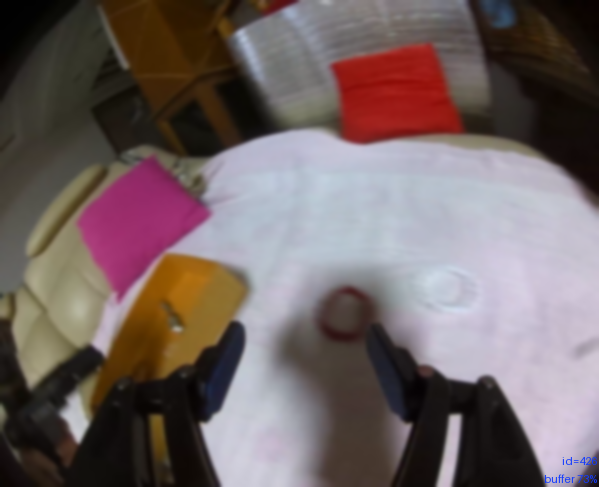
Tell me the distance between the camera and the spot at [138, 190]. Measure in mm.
549

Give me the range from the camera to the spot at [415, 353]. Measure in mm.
176

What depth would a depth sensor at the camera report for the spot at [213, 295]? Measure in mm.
259

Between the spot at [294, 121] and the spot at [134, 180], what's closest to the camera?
spot at [134, 180]

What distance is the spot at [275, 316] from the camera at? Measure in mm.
265

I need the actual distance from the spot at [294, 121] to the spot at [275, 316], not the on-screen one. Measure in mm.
968

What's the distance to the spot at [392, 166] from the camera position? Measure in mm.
399

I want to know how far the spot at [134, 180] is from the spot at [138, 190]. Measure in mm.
54

